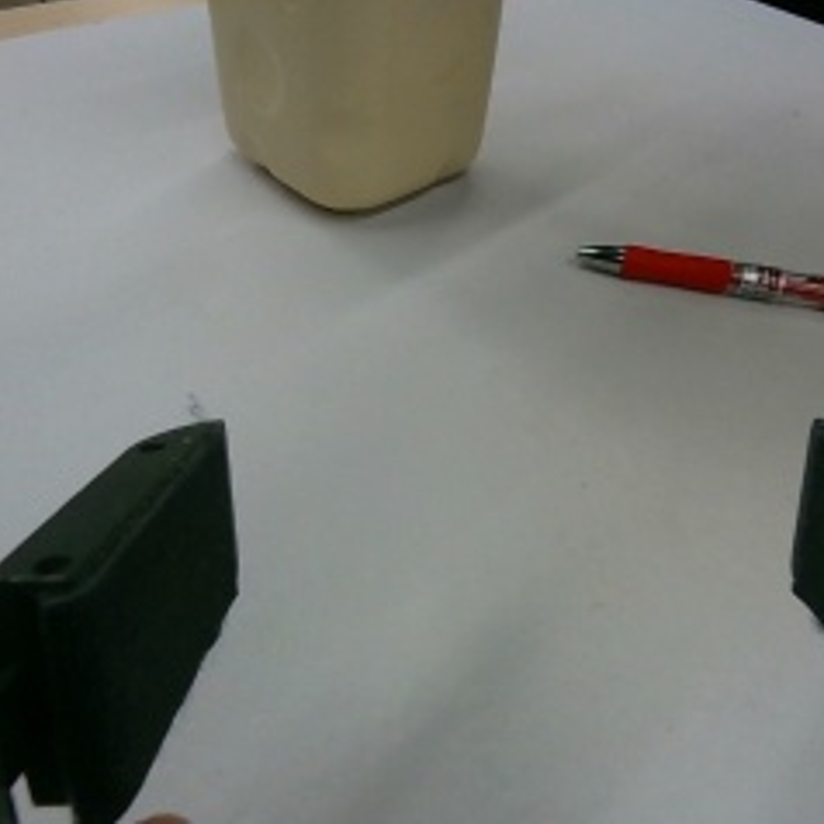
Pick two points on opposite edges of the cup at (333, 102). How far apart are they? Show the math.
Physical size ≈ 9.9 cm
Opposite edges: (223, 102), (486, 102)
Apparent size = 486 - 223 = 263 px
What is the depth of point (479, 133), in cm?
30.1
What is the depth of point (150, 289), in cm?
24.6
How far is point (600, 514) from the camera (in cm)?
20.3
